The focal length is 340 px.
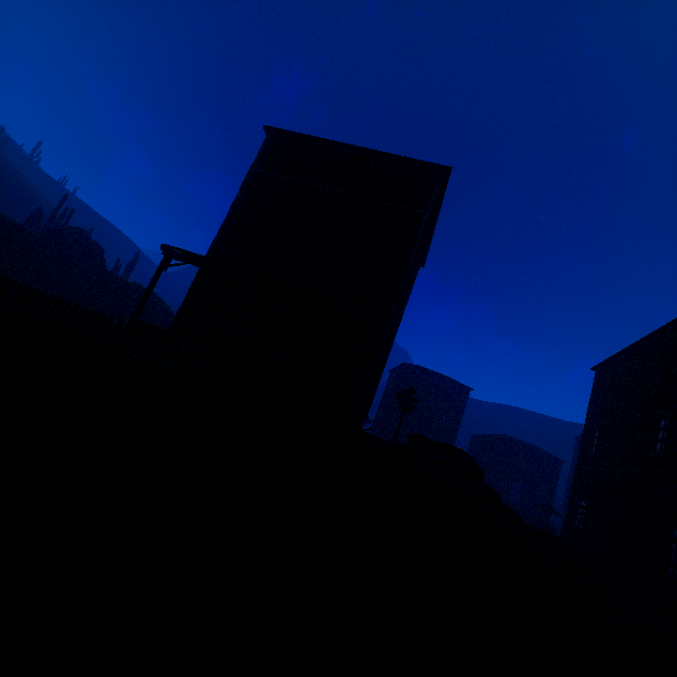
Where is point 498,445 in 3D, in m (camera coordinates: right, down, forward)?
(18.47, 12.31, 39.35)

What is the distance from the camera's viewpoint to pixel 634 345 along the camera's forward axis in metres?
16.7

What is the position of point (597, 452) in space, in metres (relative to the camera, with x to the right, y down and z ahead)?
(13.40, 5.92, 17.67)

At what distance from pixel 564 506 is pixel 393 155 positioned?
1855 inches

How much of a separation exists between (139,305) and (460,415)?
35.2m

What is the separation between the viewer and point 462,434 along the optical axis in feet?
261

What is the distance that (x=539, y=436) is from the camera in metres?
76.2

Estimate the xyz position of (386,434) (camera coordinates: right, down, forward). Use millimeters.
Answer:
(5300, 10621, 37778)

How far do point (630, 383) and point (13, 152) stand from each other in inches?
3683

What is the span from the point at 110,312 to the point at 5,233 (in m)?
7.61

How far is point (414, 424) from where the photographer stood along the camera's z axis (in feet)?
125

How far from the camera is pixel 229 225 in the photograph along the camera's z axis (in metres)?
14.5

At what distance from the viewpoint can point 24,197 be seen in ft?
157

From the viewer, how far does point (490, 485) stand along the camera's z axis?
126 ft

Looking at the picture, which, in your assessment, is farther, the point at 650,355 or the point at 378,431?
the point at 378,431

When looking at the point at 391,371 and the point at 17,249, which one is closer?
the point at 17,249

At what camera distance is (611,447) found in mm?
16376

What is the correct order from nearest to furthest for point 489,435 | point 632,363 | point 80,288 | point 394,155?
point 394,155 < point 632,363 < point 80,288 < point 489,435

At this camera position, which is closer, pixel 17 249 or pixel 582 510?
pixel 582 510

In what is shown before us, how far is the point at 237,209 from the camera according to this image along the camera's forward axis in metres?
14.6

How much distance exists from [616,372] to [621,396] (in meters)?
1.93

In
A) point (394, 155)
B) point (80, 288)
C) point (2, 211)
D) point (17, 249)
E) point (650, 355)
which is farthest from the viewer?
point (2, 211)

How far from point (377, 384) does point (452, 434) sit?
23.7m
